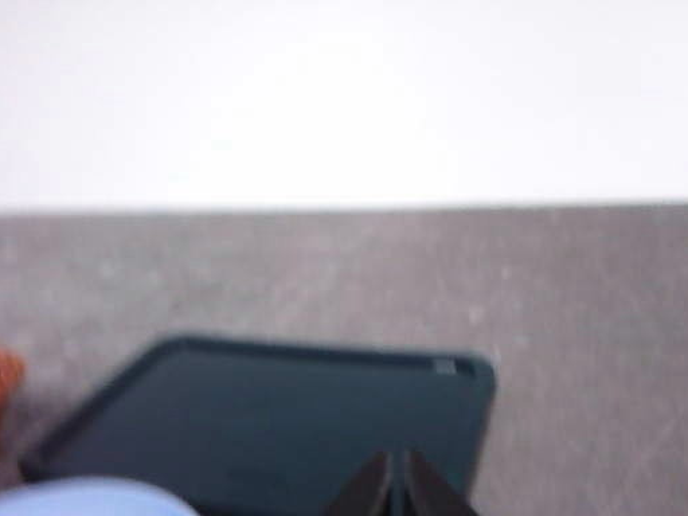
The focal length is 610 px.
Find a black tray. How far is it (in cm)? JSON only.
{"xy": [277, 422], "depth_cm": 37.0}
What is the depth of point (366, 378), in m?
0.406
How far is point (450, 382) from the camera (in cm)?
39.4
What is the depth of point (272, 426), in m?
0.366
